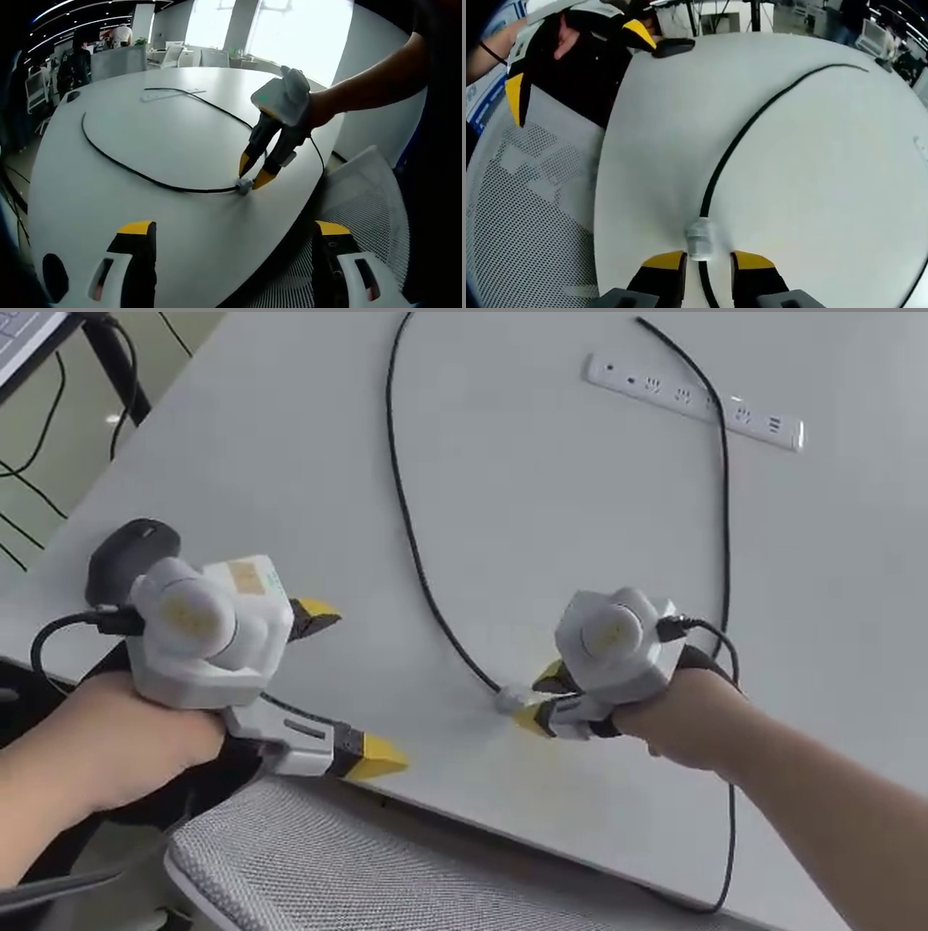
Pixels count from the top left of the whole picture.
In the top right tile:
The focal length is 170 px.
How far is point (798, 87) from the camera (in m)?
0.21
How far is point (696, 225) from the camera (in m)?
0.12
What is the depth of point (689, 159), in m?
0.17
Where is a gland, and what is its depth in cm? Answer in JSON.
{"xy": [699, 240], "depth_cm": 11.0}
